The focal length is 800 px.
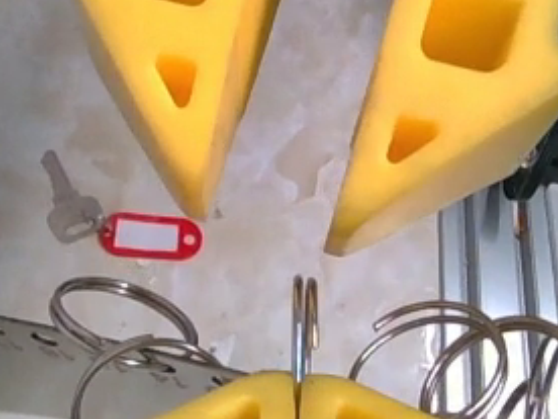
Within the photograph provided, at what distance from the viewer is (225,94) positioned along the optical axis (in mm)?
97

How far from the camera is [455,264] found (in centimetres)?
40.4

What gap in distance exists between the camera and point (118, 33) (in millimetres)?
94

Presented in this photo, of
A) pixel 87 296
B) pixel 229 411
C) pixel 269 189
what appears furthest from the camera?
pixel 269 189

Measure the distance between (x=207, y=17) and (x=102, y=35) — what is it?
13mm

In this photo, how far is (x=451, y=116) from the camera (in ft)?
0.302

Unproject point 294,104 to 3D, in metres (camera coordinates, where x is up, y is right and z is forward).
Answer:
(0.059, 0.009, 0.440)

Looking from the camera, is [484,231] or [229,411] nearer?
[229,411]

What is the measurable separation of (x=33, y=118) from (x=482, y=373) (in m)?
0.257

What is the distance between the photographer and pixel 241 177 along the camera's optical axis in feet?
1.352

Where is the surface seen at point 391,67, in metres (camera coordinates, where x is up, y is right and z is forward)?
(0.017, 0.013, 0.092)

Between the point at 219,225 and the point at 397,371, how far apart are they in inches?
4.30

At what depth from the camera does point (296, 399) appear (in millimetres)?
86

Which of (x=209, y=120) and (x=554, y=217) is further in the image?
(x=554, y=217)

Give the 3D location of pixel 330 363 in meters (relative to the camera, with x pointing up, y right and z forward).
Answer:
(-0.069, 0.024, 0.369)

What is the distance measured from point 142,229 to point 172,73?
0.298m

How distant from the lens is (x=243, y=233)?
397mm

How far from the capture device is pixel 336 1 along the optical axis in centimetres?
48.5

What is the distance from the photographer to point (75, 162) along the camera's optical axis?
404mm

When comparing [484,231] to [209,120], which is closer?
[209,120]

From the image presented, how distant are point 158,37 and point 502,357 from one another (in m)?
0.316

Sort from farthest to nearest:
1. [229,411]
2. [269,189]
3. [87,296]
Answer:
[269,189] > [87,296] > [229,411]
